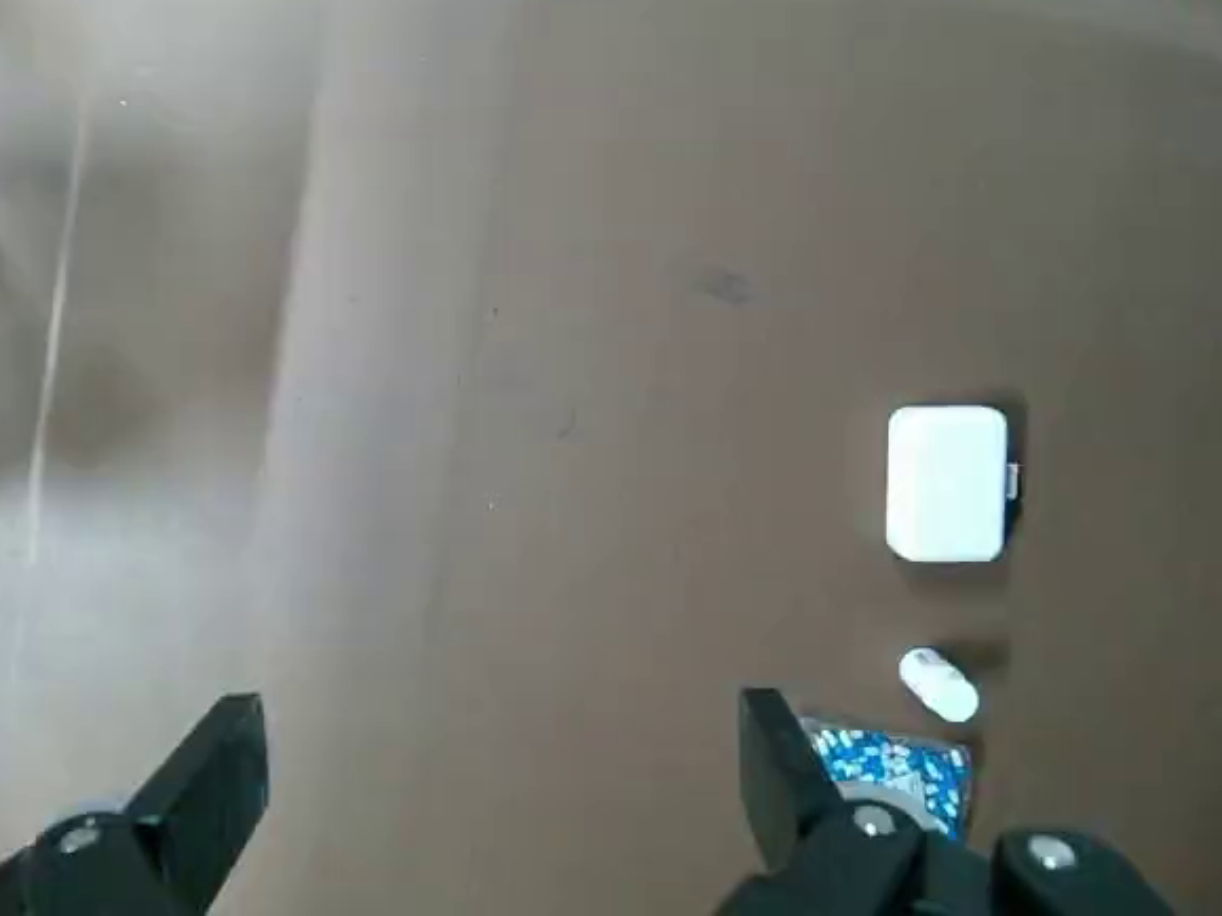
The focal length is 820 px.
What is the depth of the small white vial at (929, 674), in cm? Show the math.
Real span ≈ 6.0 cm
Endpoints: (907, 652), (971, 716)
Span in pixels = √((971 − 907)² + (716 − 652)²) = 91 px
Distance from the camera = focal length × real span / span in pixels = 820 × 6.0 / 91 = 54.1 cm
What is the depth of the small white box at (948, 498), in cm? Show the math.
Real span ≈ 10.6 cm
Endpoints: (948, 406), (948, 560)
Span in pixels = 560 − 406 = 154 px
Distance from the camera = focal length × real span / span in pixels = 820 × 10.6 / 154 = 56.4 cm
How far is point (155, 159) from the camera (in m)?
0.57
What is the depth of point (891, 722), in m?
0.61
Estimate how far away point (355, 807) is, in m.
0.61
